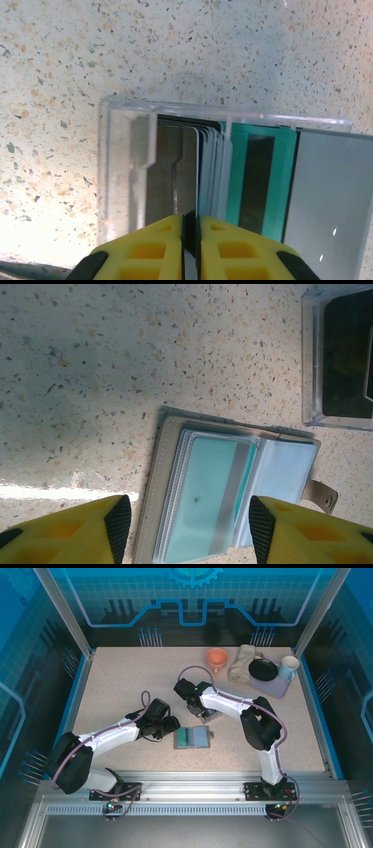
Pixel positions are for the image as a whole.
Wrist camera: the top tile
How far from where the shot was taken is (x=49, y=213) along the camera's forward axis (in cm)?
12.5

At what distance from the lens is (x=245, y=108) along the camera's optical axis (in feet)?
0.542

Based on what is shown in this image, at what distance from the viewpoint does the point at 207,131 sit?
9.6 centimetres

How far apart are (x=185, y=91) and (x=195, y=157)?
0.216 ft

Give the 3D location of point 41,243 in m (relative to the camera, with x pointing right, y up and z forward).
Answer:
(-0.081, -0.056, 0.126)

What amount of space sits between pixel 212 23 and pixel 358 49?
15.1cm

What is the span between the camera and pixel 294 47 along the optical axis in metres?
0.174

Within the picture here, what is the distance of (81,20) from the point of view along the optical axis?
115 mm

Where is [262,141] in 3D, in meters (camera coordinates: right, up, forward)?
(0.036, 0.001, 0.110)

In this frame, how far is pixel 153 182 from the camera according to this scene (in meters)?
0.111

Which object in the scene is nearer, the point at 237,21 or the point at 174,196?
the point at 174,196

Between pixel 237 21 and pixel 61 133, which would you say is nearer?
pixel 61 133

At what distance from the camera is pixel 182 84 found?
143 millimetres

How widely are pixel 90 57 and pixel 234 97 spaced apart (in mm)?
94

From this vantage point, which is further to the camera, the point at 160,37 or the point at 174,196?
the point at 160,37

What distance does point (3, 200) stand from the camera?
0.115 m

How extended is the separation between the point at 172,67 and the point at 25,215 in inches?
4.58
